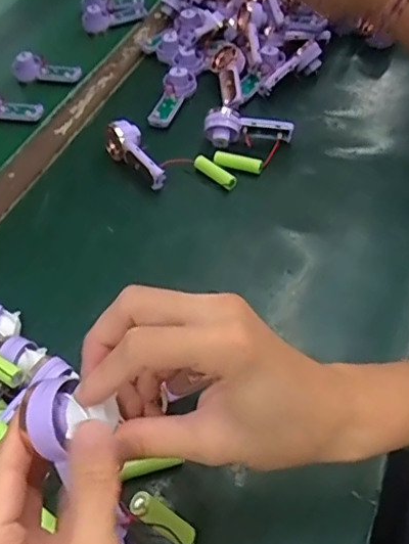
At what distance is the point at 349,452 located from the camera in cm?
28.5

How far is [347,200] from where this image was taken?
58.7 centimetres

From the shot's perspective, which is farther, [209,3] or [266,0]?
[209,3]

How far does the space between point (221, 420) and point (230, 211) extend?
0.32 meters

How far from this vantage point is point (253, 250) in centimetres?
52.4

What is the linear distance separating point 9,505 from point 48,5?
0.99 meters

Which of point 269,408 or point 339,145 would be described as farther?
point 339,145

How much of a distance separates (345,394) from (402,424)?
3.7 cm

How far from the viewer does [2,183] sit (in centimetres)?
59.1

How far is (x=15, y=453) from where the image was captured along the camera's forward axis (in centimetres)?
26.3

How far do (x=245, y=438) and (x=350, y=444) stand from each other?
58mm

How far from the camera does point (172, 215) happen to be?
1.802 feet

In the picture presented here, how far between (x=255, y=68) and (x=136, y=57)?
16.3 cm

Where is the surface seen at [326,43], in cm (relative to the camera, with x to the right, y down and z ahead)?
(14.6, -27.5, 69.4)

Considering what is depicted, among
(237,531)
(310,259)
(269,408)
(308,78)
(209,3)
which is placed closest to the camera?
(269,408)

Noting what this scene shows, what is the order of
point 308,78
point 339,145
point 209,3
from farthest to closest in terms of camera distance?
point 209,3 > point 308,78 > point 339,145

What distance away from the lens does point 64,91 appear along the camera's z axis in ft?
2.39

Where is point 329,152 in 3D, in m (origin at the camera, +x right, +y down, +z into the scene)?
(0.135, -0.129, 0.625)

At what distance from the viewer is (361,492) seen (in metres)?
0.38

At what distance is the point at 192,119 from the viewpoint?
668 mm

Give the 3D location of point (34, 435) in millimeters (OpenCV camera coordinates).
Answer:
(-80, 76, 264)

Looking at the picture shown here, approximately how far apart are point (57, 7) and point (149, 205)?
64.3 centimetres

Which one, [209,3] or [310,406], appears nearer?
[310,406]
